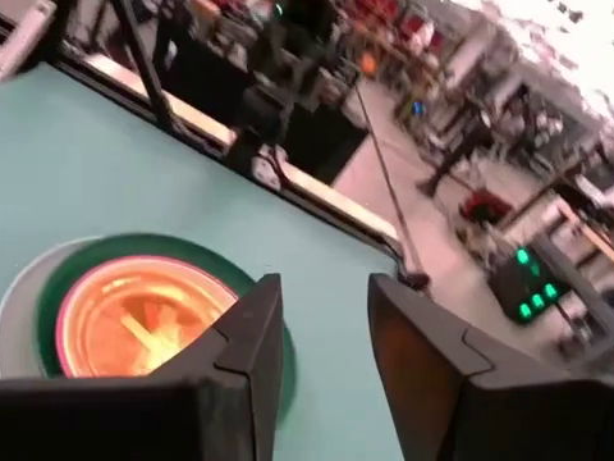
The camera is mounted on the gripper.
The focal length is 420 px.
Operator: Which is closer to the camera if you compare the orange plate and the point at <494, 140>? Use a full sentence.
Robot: Measured from the camera, the closer of the orange plate and the point at <494, 140> is the orange plate.
